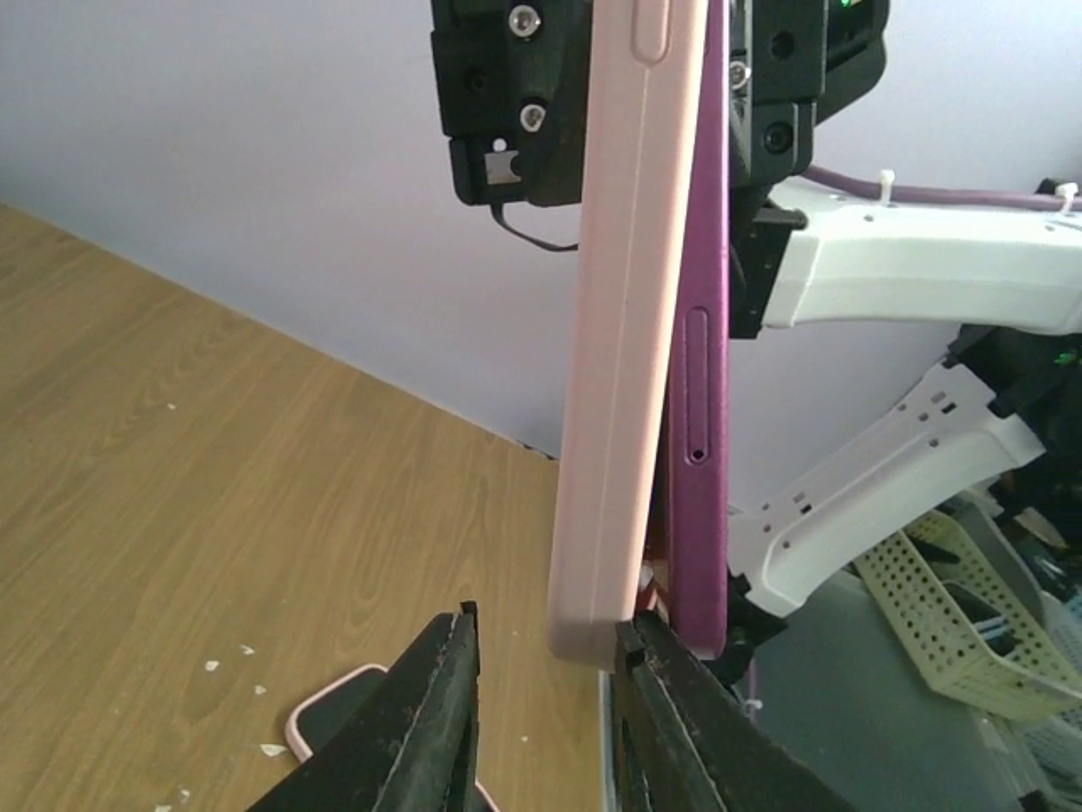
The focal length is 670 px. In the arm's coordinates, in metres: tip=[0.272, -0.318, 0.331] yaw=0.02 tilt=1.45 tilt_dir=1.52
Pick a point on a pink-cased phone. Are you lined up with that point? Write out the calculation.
Pink-cased phone: at (648, 41)
Going straight down, the gripper lands at: (543, 650)
Gap right in the picture ≈ -0.025 m, after correcting for the viewing angle (in raw pixels, the point is right of the landing spot)
Gap up in the picture ≈ 0.021 m
Picture right, in the arm's axes = (cos(yaw), sin(yaw)) = (cos(0.02), sin(0.02)) = (1.000, 0.020)
Picture up, in the arm's axes = (-sin(yaw), cos(yaw)) = (-0.020, 1.000)
Move = gap right × picture right + gap up × picture up = -0.025 × (1.000, 0.020) + 0.021 × (-0.020, 1.000) = (-0.025, 0.021) m
New position = tip + move = (0.272, -0.318) + (-0.025, 0.021) = (0.247, -0.297) m
Distance to move = √((-0.025)² + 0.021²) = 0.033 m
Lined up (within 0.02 m)? 0.033 ≥ 0.02, so no
